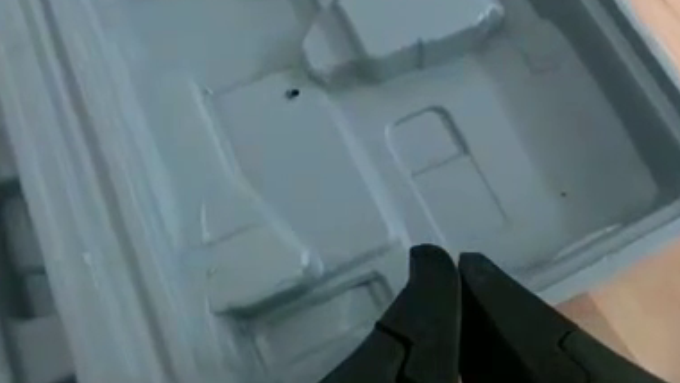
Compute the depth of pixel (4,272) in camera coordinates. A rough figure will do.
14 centimetres.
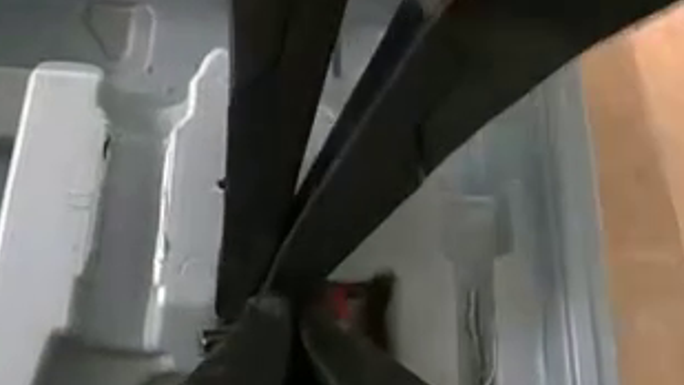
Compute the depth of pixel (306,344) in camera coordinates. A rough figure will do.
9 centimetres.
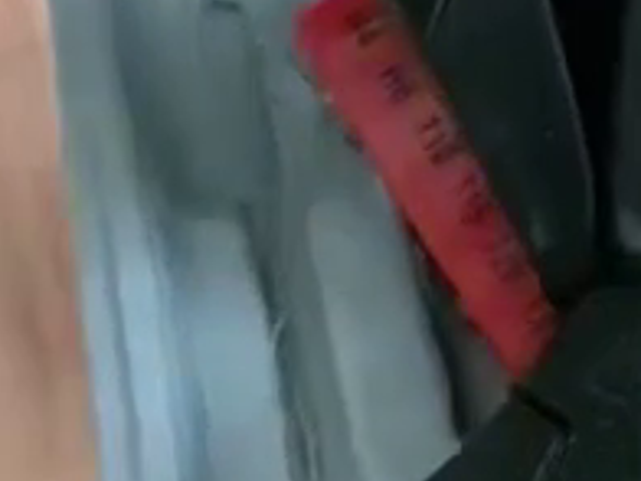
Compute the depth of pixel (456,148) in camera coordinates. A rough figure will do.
12 centimetres.
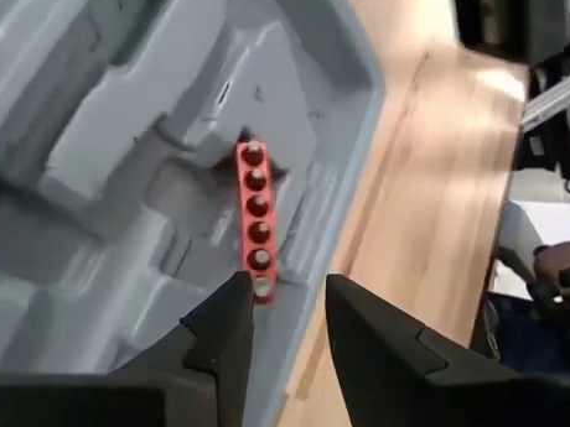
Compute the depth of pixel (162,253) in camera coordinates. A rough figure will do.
12 centimetres.
